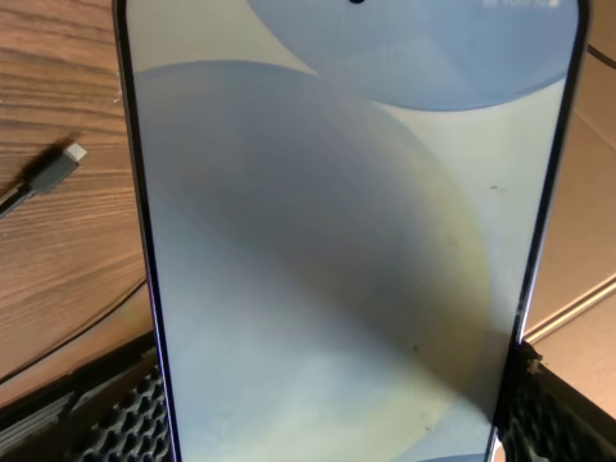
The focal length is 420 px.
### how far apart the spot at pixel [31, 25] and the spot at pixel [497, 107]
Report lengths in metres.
About 0.155m, straight-line.

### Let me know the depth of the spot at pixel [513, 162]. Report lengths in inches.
About 2.7in from the camera.

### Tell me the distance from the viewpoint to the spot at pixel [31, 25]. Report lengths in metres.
I'd say 0.143m.

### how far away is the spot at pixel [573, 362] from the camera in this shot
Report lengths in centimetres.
About 80.8cm.

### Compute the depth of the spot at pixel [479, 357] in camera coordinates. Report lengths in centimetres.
Its depth is about 8.2cm.

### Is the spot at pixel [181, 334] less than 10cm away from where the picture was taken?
Yes

